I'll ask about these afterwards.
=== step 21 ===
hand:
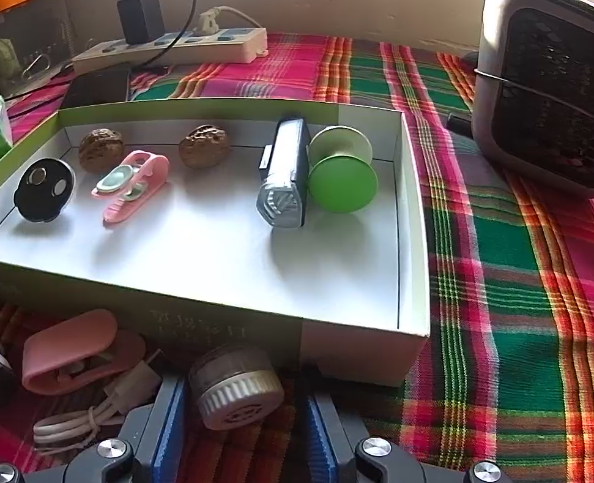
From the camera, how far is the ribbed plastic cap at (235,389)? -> 9.9 cm
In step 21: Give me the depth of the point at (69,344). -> 10.8 cm
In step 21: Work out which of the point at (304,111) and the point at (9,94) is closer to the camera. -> the point at (304,111)
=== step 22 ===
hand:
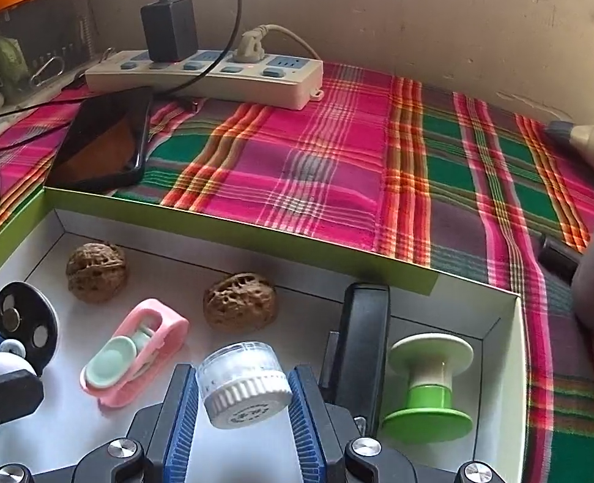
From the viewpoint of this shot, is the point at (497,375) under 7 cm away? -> no
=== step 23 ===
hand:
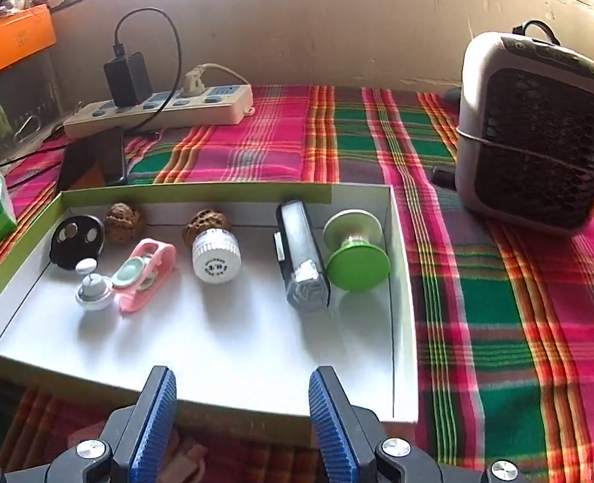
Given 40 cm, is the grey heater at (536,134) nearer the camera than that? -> yes
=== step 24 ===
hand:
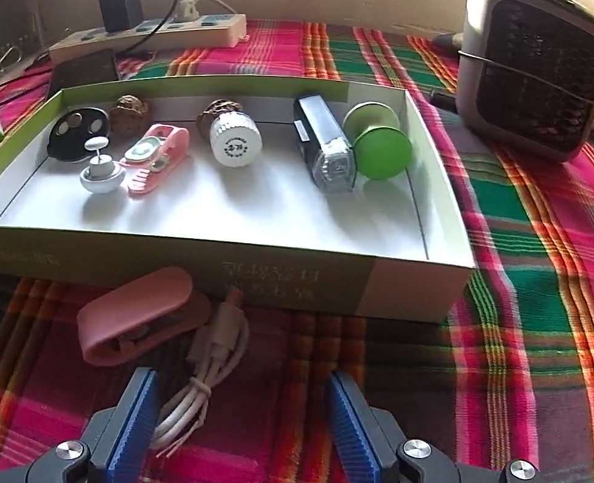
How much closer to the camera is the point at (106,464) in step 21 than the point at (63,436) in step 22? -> 5.3 cm
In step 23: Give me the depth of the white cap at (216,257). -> 20.1 cm
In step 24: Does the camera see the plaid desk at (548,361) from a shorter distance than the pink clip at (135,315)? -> no
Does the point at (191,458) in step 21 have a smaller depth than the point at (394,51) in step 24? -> yes
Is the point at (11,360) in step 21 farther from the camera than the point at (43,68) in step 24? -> no
